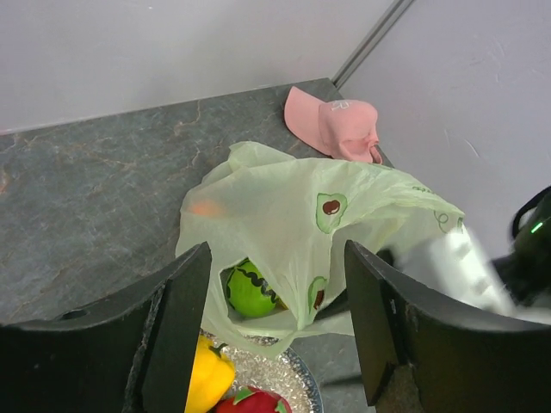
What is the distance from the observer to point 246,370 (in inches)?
18.58

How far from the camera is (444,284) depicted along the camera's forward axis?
16.8 cm

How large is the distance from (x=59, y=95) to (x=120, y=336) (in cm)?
52.9

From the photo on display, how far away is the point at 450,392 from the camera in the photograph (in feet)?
0.203

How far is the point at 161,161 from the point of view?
1.858 ft

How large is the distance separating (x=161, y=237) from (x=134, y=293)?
44.3 cm

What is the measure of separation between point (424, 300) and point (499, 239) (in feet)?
2.862

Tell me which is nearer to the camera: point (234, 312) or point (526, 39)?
point (234, 312)

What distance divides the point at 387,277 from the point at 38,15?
46.4 centimetres

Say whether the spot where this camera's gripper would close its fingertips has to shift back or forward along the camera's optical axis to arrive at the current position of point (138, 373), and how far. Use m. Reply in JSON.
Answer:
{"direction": "back", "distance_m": 0.075}

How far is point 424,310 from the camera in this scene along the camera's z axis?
7.4cm

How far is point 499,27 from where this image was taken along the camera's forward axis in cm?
66.7

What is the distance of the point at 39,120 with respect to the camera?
0.489m

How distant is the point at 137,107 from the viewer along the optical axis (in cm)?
58.6

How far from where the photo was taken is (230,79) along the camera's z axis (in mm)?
675

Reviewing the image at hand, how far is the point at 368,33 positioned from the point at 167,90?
53.1 cm

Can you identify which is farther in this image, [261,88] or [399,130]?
[399,130]

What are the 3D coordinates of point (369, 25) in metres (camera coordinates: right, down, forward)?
(0.216, -0.440, 0.808)

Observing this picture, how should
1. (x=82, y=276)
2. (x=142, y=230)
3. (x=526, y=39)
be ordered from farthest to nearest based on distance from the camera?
(x=526, y=39) → (x=142, y=230) → (x=82, y=276)

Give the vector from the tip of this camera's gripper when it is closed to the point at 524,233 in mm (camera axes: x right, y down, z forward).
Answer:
(155, -2, 61)

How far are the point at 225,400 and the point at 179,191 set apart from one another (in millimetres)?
320

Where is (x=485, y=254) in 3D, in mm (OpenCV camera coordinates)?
(515, 117, 837)

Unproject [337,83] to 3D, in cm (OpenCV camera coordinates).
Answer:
(16.3, -35.2, 95.0)

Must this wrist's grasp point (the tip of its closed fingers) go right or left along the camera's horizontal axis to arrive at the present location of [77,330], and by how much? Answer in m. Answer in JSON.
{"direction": "left", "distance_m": 0.030}

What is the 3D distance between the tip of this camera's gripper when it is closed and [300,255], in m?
0.205

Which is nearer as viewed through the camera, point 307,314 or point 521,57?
point 307,314

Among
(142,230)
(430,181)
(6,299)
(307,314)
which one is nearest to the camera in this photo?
(307,314)
